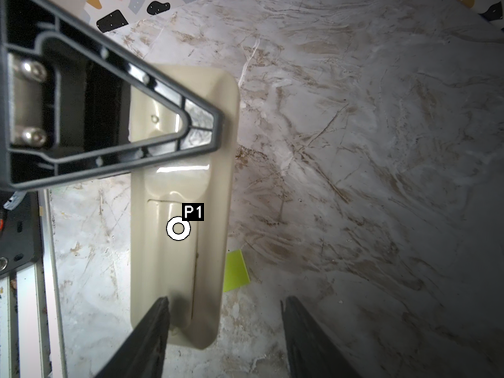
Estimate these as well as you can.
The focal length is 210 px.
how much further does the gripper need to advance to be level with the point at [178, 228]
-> 0.016m.
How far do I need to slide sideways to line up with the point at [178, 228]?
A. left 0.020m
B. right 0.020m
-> A
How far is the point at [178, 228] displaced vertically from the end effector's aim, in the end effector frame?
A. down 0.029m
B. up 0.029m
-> B
